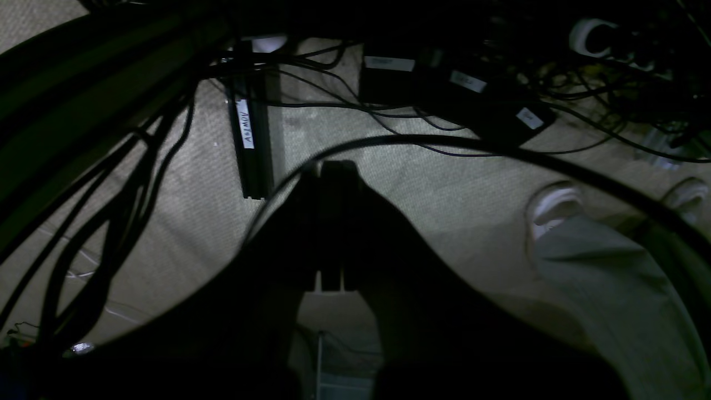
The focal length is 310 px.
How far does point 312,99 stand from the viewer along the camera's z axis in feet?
1.726

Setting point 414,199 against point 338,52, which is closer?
point 338,52

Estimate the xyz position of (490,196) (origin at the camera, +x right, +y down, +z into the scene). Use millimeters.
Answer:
(301, -8, 682)

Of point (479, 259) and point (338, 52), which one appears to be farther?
point (479, 259)

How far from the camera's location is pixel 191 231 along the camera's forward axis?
69.3 cm

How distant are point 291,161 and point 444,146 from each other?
0.303 meters

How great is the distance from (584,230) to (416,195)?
406 millimetres

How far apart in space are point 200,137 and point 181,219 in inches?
8.82

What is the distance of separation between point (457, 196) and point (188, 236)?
0.622m

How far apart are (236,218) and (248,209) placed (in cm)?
3.9

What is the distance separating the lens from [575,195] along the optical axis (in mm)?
667

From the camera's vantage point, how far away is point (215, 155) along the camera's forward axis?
572 millimetres

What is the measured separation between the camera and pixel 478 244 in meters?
0.775

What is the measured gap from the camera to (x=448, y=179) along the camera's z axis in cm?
64.9

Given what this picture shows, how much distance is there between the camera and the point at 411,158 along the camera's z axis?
2.011 feet

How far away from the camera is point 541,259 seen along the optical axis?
738 mm

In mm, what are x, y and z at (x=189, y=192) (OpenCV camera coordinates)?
(-341, -16, 623)

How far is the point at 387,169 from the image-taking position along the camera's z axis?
2.055 feet

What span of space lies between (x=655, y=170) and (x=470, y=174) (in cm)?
39.8

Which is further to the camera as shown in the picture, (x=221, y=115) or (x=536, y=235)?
(x=536, y=235)

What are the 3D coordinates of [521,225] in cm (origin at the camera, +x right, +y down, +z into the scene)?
(40.3, 6.2, 73.8)
